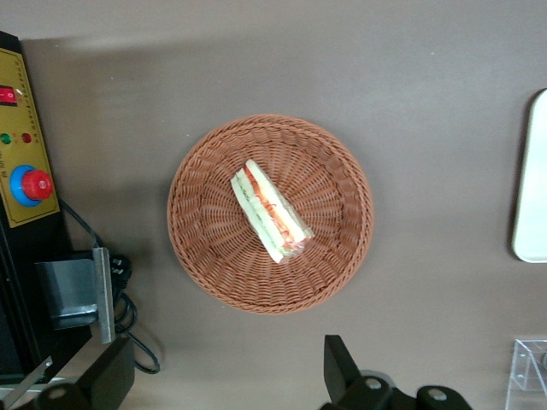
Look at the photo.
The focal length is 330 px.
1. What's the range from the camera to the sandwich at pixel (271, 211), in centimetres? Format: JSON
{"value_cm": 42.4}
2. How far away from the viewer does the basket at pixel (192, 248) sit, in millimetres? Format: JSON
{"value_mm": 502}
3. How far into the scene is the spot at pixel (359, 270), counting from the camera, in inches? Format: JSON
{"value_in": 21.2}
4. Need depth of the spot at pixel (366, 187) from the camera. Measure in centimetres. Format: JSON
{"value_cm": 45.1}
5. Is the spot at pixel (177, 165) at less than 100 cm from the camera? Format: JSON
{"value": true}
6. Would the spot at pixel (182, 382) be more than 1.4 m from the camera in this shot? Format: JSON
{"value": false}
